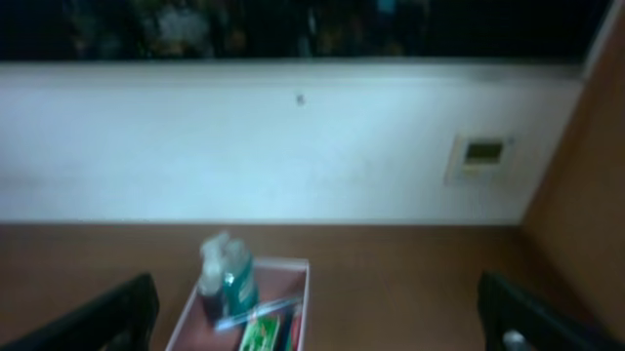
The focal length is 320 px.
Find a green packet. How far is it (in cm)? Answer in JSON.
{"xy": [261, 330], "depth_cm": 55.0}
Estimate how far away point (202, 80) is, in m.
0.633
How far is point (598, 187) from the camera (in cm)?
60.3
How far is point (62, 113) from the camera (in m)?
0.670
